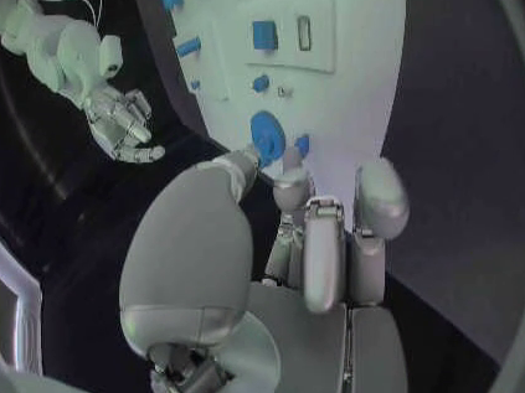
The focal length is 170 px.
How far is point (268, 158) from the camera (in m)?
0.244
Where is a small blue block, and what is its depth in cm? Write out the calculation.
Pixel: (263, 32)
Endpoints: (264, 21), (266, 49)
Apparent size = sqrt((266 - 264)^2 + (49 - 21)^2) = 28 px
Actual size: about 2.2 cm
Distance = focal length * actual size / apparent size = 170 * 2.2 / 28 = 13.4 cm
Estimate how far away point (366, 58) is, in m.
0.095
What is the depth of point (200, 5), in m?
0.181
